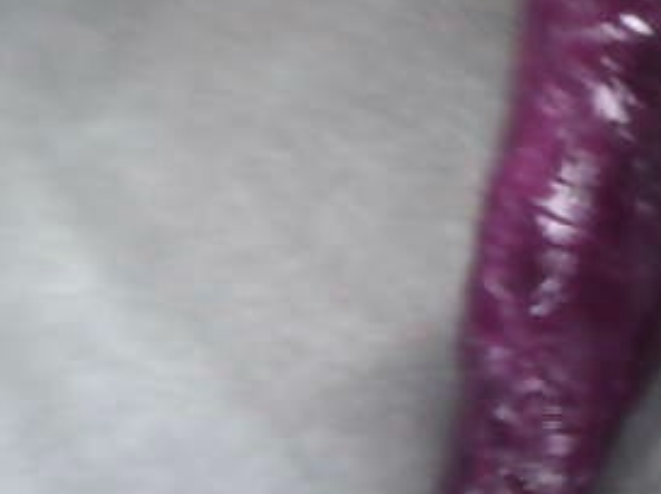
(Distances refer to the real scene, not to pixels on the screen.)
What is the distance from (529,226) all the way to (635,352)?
0.025 meters

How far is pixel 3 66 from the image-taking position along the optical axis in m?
0.215

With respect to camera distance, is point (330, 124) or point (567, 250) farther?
point (330, 124)

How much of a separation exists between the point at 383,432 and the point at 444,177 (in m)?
0.046

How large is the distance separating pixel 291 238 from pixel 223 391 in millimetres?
30

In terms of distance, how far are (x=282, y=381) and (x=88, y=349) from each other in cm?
3.8

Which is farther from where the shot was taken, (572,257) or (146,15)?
(146,15)

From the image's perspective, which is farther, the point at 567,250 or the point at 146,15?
the point at 146,15

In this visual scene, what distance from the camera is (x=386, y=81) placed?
0.194m

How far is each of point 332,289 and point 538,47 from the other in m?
0.058

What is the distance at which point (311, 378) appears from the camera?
194 millimetres

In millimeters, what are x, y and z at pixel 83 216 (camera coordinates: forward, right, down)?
(208, -47, -6)

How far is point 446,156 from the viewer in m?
0.191

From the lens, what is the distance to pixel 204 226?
0.661 feet

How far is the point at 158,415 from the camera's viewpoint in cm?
20.1

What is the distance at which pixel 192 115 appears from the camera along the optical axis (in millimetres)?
204

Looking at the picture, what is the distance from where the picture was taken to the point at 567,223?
15.7 cm

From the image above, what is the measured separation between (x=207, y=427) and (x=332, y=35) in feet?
0.245

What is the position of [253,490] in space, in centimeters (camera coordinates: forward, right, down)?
(19.5, -1.4, 4.4)

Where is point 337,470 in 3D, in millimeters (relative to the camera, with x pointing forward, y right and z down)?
(192, 1, 40)

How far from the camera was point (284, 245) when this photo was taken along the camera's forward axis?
19.7cm
